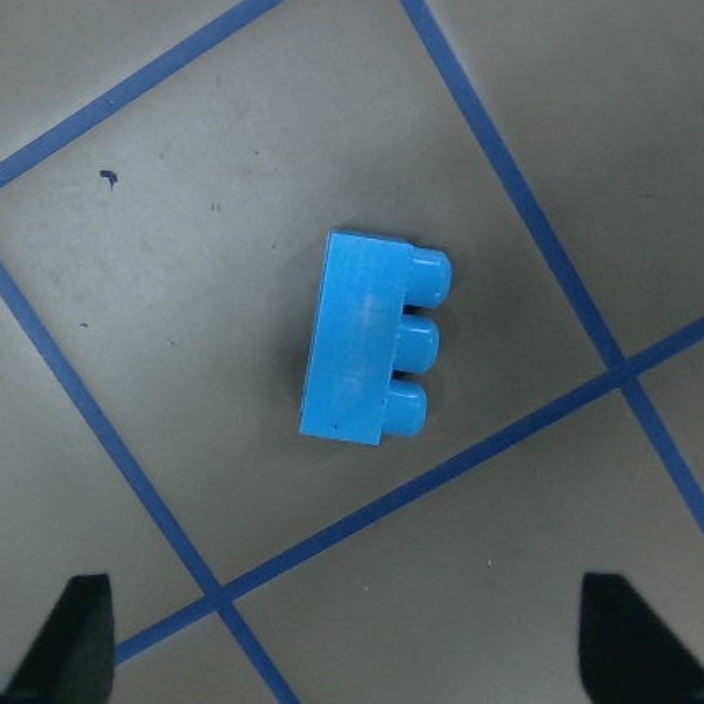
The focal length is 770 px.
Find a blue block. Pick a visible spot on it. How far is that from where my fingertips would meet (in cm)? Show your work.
Where the fingertips would meet: pixel (352, 585), depth ≈ 16.0 cm
Blue block: pixel (378, 277), depth ≈ 34.4 cm
Forward = object depth − fingertip depth = 34.4 − 16.0 = 18.4 cm
Right of the fingertips ≈ 2.6 cm
Down from the fingertips ≈ -7.2 cm
Straight-line distance = √(forward² + right² + down²) = √(18.4² + 2.6² + (-7.2)²) = 19.9 cm
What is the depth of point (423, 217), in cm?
37.0
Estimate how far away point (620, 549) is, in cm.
39.7
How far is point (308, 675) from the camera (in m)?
0.415
